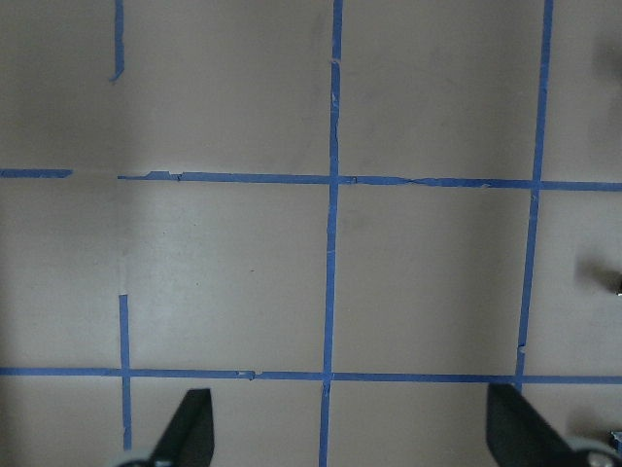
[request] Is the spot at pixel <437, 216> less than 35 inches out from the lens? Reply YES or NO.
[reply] YES
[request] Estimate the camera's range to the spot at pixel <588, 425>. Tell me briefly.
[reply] Relative to the camera, the spot at pixel <588, 425> sits at a depth of 22.2 inches.
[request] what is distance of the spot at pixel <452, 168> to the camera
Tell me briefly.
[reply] The camera is separated from the spot at pixel <452, 168> by 20.6 inches.
